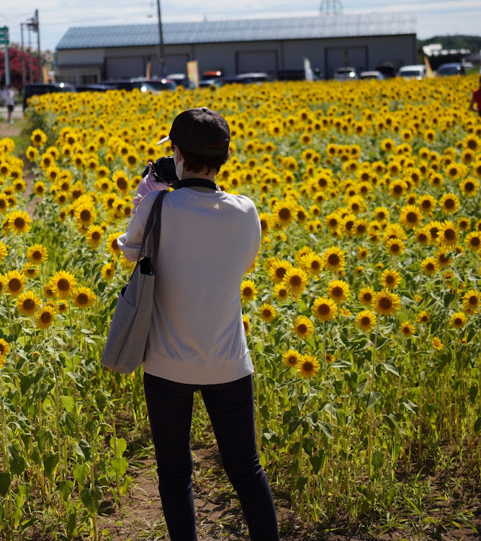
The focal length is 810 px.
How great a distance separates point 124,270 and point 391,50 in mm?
61198

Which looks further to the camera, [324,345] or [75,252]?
[75,252]

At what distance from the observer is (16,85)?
258 feet

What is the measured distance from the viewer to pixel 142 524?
3746 millimetres

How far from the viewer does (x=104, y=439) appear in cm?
461

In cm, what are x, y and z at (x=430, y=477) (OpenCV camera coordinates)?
(95, 103, 405)

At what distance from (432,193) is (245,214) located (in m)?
5.59

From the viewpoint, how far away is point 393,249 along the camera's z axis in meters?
4.50

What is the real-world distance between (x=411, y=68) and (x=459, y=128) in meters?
28.2

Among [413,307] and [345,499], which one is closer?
[345,499]

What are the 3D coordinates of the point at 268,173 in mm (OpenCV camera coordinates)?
(256, -871, 7316)

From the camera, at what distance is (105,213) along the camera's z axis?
20.6 ft

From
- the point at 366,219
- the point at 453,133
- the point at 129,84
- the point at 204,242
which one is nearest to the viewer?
the point at 204,242

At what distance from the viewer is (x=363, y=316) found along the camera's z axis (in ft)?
12.8

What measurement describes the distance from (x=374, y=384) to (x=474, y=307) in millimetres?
743

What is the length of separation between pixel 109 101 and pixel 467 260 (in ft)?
35.4

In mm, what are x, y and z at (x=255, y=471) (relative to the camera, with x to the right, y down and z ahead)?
(55, 712, 2889)

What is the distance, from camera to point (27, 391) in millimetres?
3783

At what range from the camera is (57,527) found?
363cm

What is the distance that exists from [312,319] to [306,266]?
0.56 meters

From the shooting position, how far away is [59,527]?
11.9 feet

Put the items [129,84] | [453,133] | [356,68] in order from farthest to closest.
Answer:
[356,68], [129,84], [453,133]

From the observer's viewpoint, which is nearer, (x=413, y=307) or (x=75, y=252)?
(x=413, y=307)
